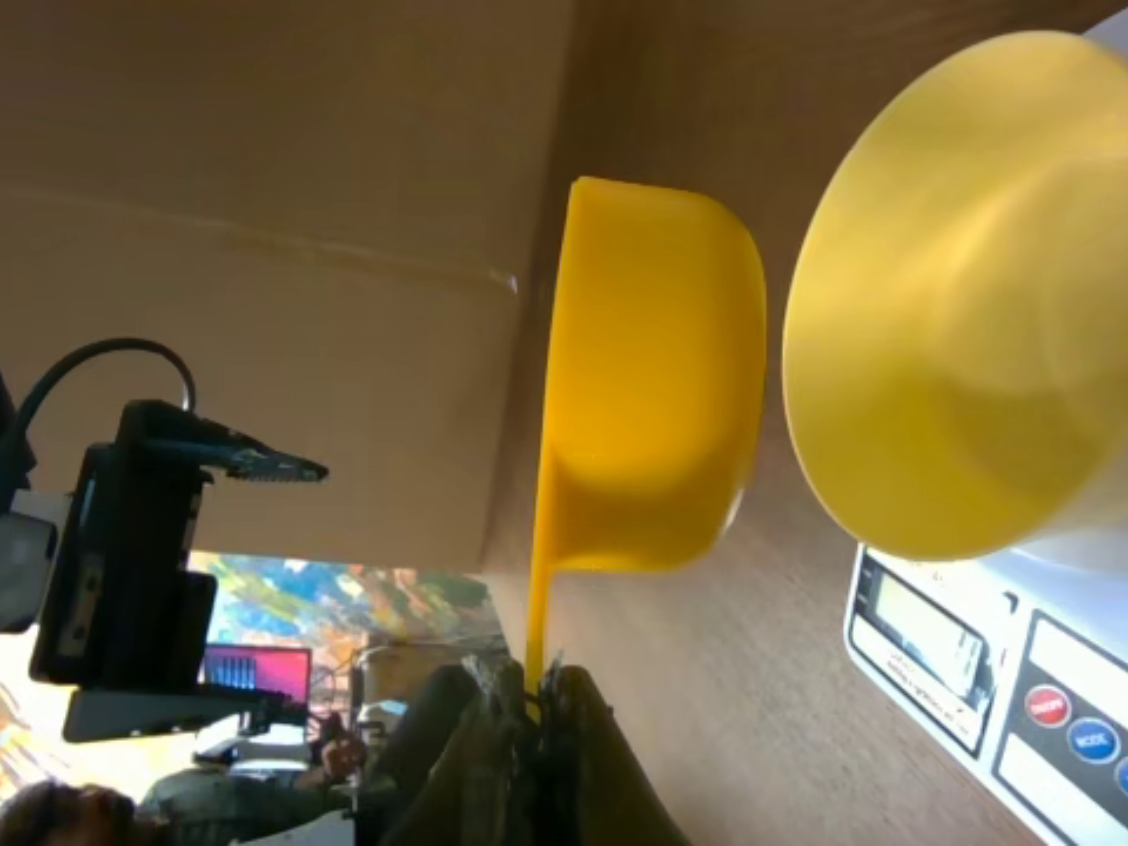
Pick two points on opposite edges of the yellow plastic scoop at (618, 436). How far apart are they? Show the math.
Physical span ≈ 3.1 cm
Endpoints: (544, 430), (753, 447)
Apparent span = √((753 - 544)² + (447 - 430)²) = 210 px
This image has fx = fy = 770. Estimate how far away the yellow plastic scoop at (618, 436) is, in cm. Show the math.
Depth = focal length · physical span / apparent span = 770 · 3.1 / 210 = 11.4 cm
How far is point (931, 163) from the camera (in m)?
0.208
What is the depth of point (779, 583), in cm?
37.3
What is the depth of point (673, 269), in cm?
11.1
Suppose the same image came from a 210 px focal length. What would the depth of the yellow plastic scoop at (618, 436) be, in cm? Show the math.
Depth = focal length · physical span / apparent span = 210 · 3.1 / 210 = 3.1 cm
